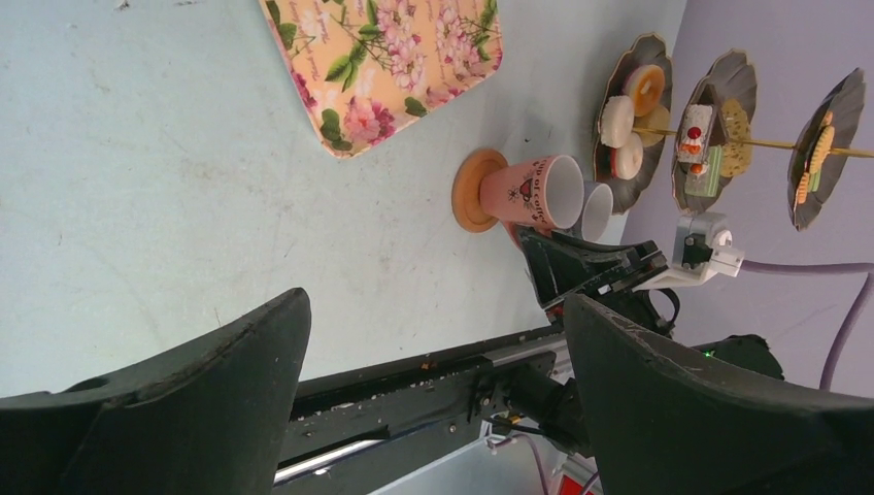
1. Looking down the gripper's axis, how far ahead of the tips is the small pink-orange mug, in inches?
About 8.3 in.
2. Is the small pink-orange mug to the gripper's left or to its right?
Right.
